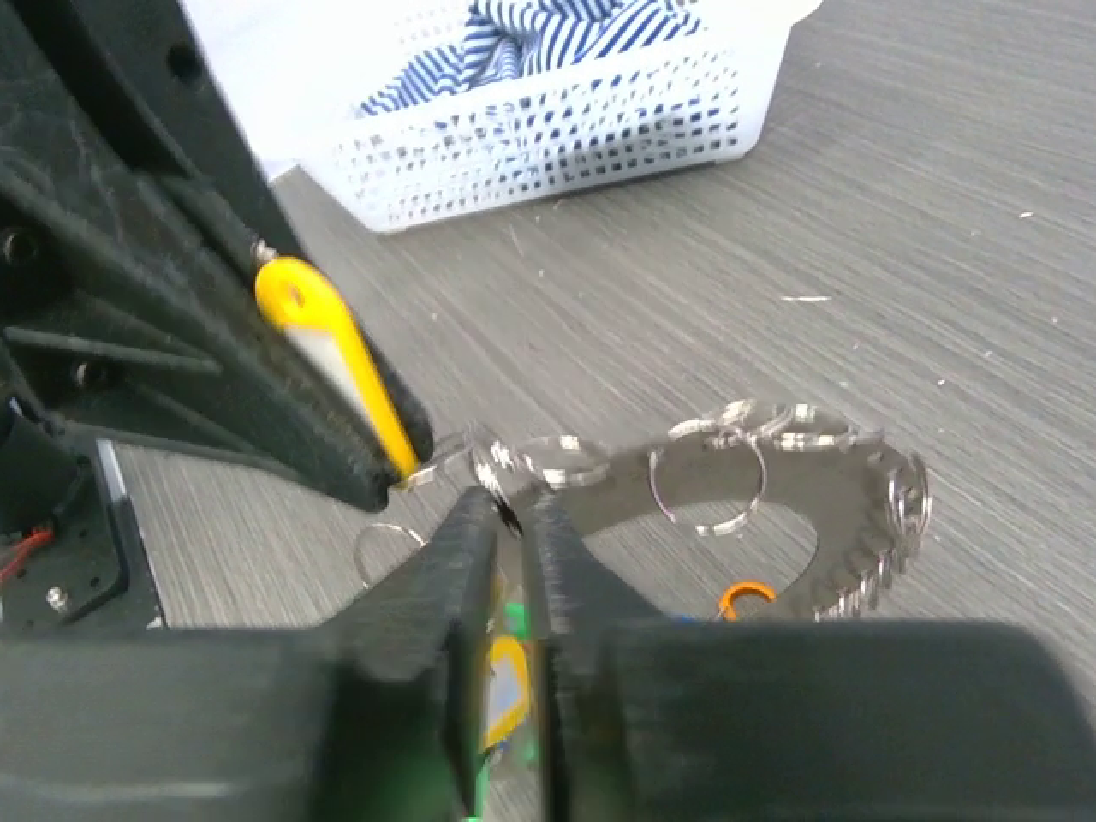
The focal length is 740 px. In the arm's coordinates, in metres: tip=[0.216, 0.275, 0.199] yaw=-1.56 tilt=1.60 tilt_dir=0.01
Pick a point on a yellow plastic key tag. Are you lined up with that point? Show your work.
Yellow plastic key tag: pixel (302, 303)
Going straight down, the gripper lands at: (640, 772)
Error right in the picture ≈ -0.020 m
Error up in the picture ≈ 0.009 m
Picture right, in the arm's axes = (cos(yaw), sin(yaw)) = (cos(-1.56), sin(-1.56)) = (0.011, -1.000)
Picture up, in the arm's axes = (-sin(yaw), cos(yaw)) = (1.000, 0.011)
Move = error right × picture right + error up × picture up = -0.020 × (0.011, -1.000) + 0.009 × (1.000, 0.011) = (0.009, 0.020) m
Goal = tip + move = (0.216, 0.275) + (0.009, 0.020) = (0.225, 0.295) m
Length of the move = √(0.009² + 0.020²) = 0.022 m
Lined up (within 0.02 m)? 0.022 ≥ 0.02, so no
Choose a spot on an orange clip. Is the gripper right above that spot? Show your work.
Orange clip: pixel (750, 589)
Going straight down, the gripper lands at: (640, 772)
Error right in the picture ≈ 0.054 m
Error up in the picture ≈ 0.064 m
Picture right, in the arm's axes = (cos(yaw), sin(yaw)) = (cos(-1.56), sin(-1.56)) = (0.011, -1.000)
Picture up, in the arm's axes = (-sin(yaw), cos(yaw)) = (1.000, 0.011)
Move = error right × picture right + error up × picture up = 0.054 × (0.011, -1.000) + 0.064 × (1.000, 0.011) = (0.065, -0.053) m
Goal = tip + move = (0.216, 0.275) + (0.065, -0.053) = (0.281, 0.222) m
Length of the move = √(0.065² + (-0.053)²) = 0.084 m
Lined up (within 0.02 m)? 0.084 ≥ 0.02, so no
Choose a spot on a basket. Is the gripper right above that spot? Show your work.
Basket: pixel (644, 112)
Going straight down, the gripper lands at: (640, 772)
Error right in the picture ≈ 0.051 m
Error up in the picture ≈ 0.338 m
Picture right, in the arm's axes = (cos(yaw), sin(yaw)) = (cos(-1.56), sin(-1.56)) = (0.011, -1.000)
Picture up, in the arm's axes = (-sin(yaw), cos(yaw)) = (1.000, 0.011)
Move = error right × picture right + error up × picture up = 0.051 × (0.011, -1.000) + 0.338 × (1.000, 0.011) = (0.339, -0.047) m
Goal = tip + move = (0.216, 0.275) + (0.339, -0.047) = (0.555, 0.228) m
Length of the move = √(0.339² + (-0.047)²) = 0.342 m
Lined up (within 0.02 m)? 0.342 ≥ 0.02, so no
